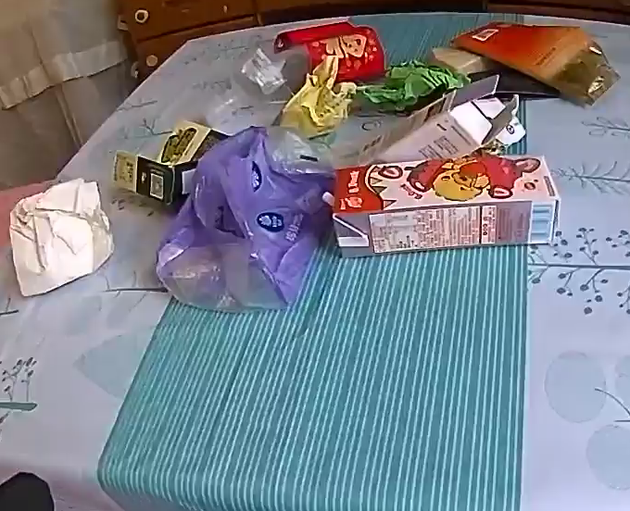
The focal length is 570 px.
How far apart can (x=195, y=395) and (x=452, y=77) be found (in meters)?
0.33

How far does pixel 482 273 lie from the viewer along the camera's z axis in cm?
33.3

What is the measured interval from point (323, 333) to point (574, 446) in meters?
0.15

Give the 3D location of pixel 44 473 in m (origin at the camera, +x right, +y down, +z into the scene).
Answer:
(-0.173, 0.117, 0.303)

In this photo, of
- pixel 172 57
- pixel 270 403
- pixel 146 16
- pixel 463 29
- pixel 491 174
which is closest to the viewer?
pixel 270 403

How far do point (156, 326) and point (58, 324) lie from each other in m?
0.09

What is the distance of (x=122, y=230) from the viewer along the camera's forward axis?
0.46 metres

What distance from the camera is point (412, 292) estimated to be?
0.33 m

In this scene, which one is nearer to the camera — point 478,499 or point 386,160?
point 478,499

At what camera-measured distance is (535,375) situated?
272 mm

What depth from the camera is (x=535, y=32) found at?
1.726 ft

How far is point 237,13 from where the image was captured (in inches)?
48.44

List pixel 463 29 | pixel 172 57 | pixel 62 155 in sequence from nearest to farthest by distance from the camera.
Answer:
1. pixel 463 29
2. pixel 172 57
3. pixel 62 155

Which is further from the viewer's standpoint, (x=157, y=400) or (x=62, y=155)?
(x=62, y=155)

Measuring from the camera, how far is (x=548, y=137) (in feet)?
1.44

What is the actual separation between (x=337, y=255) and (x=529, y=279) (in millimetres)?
122

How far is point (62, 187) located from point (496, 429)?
0.35 metres

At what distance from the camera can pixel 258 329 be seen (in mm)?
337

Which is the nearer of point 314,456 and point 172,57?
point 314,456

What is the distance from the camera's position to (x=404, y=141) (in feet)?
1.19

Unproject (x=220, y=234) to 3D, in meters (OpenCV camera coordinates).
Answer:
(-0.058, -0.014, 0.345)

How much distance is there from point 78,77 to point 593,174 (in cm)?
129.1

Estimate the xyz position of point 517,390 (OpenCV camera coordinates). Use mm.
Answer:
(102, 67, 267)
